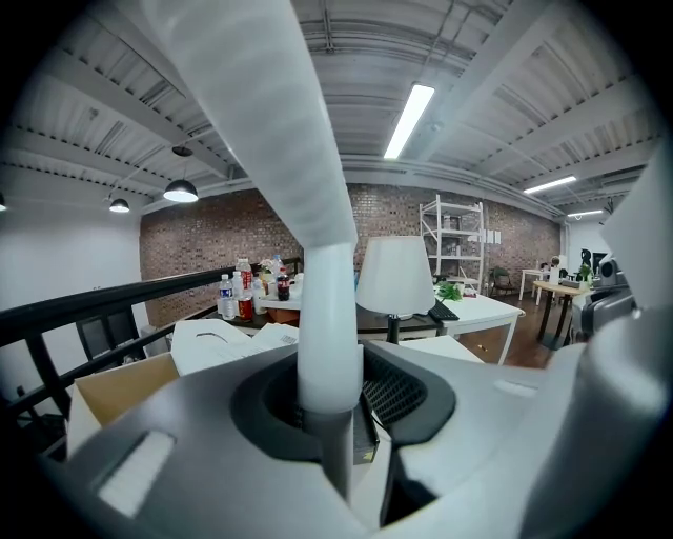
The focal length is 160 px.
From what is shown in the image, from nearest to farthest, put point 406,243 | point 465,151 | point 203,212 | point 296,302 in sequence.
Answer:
point 406,243 → point 296,302 → point 465,151 → point 203,212

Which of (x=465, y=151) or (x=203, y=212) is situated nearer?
(x=465, y=151)

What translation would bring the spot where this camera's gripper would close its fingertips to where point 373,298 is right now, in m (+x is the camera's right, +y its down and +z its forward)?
(0.076, 0.024, 0.249)

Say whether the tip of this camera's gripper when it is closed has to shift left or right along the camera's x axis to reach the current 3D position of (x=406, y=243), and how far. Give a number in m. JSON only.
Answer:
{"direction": "right", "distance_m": 0.156}

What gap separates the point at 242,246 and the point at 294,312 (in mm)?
2902

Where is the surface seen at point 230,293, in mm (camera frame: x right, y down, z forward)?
(-541, 143, 712)

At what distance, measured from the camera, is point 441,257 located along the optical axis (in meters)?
2.36

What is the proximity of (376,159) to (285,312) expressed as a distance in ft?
8.57

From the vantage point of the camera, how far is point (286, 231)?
116.53 inches

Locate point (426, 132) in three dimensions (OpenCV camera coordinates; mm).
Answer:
(1303, -1956, 1748)

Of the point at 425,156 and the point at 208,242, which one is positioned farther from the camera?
the point at 208,242

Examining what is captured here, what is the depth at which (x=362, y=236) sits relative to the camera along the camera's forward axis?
2953 mm

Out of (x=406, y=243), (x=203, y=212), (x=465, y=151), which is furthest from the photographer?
(x=203, y=212)

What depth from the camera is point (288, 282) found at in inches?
30.34

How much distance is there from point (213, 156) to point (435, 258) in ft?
15.55

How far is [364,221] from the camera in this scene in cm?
293.2

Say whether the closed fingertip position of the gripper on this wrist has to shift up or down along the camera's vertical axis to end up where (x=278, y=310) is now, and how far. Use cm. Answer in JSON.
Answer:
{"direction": "down", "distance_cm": 16.1}

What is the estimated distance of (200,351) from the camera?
0.26 metres

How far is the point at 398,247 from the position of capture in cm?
36.1

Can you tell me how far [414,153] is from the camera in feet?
7.69

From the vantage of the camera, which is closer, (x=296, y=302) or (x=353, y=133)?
(x=296, y=302)

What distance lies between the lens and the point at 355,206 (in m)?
2.91

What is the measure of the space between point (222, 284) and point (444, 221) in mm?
3072

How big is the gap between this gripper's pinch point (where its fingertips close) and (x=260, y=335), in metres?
0.41

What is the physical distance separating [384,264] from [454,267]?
3.53 meters

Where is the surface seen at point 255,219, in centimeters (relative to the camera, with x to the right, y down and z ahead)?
(-167.3, -92.3, 294.6)

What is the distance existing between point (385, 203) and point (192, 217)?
172.01 inches
